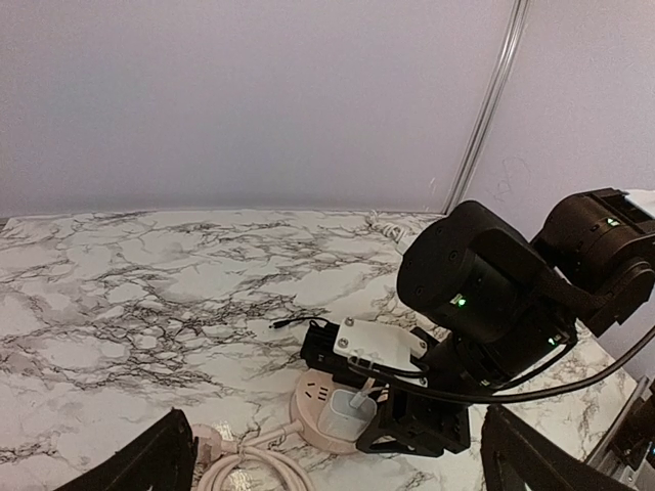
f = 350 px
I want to know how far the surface at (171, 165) is from the surface at (582, 129). (in m) Tell me briefly.
Answer: 0.919 m
I want to know how far the surface at (593, 213) is from the surface at (243, 248). (in m) Tell me briefly.
Answer: 0.519 m
I want to know how far the surface at (254, 356) is from the surface at (457, 129). (in m) Tell me briefly.
Answer: 0.799 m
How much more distant than the surface at (593, 213) is the surface at (582, 129), in m? Tell me briefly.
Answer: 0.466 m more distance.
closest to cam between the surface at (254, 356) and the surface at (457, 129)? Answer in a sentence.
Answer: That's the surface at (254, 356).
Tell me if the surface at (447, 42) is farther away than the surface at (171, 165). (Y/N)
Answer: Y
From this vantage point, how far off is the surface at (243, 248), in m? Tell me briefly.
Answer: Around 0.583 m.
